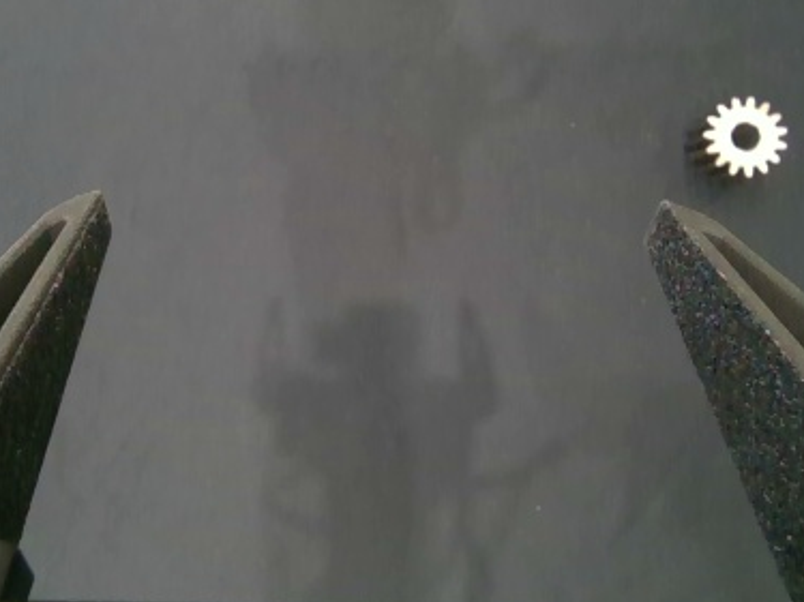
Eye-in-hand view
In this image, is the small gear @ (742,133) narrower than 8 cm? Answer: yes
